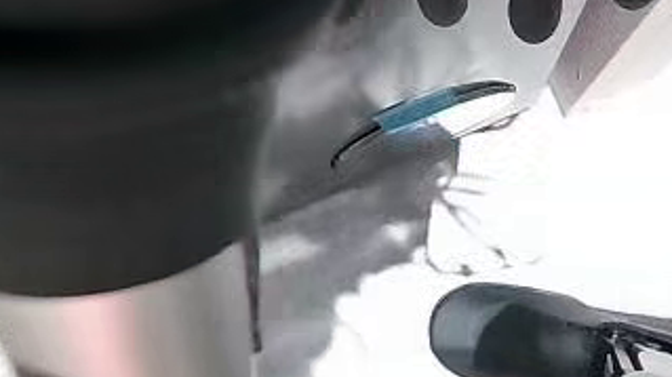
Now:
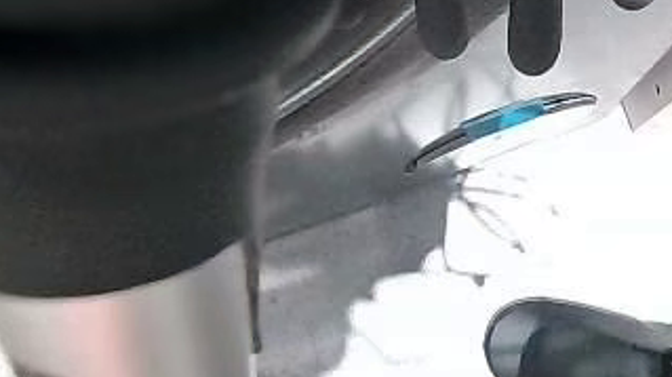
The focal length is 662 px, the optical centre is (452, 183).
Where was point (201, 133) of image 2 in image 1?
on the gripper
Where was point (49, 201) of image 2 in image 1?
on the gripper
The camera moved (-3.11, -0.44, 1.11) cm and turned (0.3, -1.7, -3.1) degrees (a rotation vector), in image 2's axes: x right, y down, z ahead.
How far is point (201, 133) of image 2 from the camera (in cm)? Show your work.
In image 1: it moves with the camera, so can't triangulate
Estimated depth ≈ 6.5 cm
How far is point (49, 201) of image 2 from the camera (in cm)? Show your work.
In image 1: it moves with the camera, so can't triangulate
Estimated depth ≈ 6.2 cm
